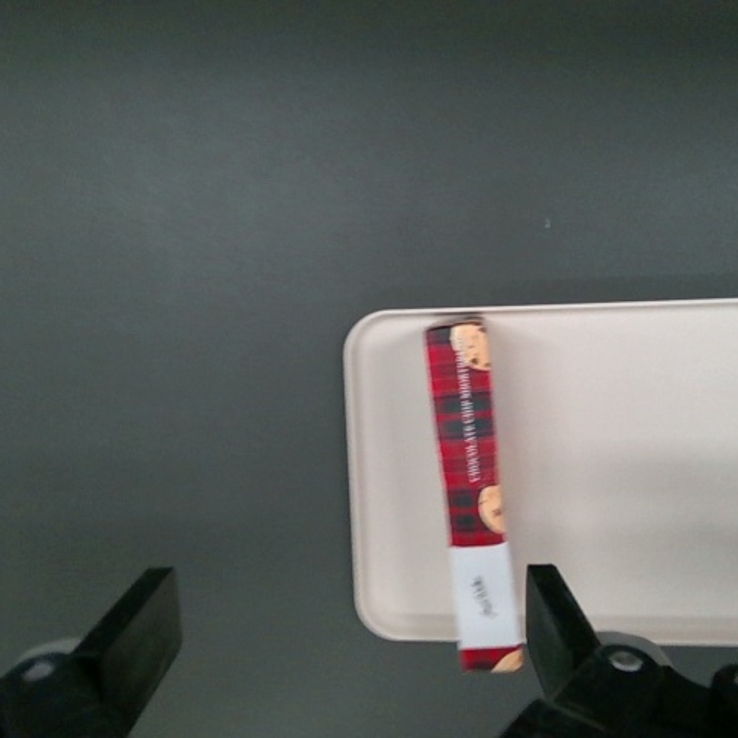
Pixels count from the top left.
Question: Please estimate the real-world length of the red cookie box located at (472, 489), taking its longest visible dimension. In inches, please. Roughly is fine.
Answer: Maybe 9 inches.

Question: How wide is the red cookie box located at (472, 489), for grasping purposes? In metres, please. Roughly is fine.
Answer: My estimate is 0.03 metres.

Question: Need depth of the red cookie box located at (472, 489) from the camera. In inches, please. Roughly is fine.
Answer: 15 inches.

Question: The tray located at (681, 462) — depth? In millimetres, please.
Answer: About 433 millimetres from the camera.

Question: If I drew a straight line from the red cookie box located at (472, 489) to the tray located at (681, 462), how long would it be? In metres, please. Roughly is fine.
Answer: Approximately 0.17 metres.

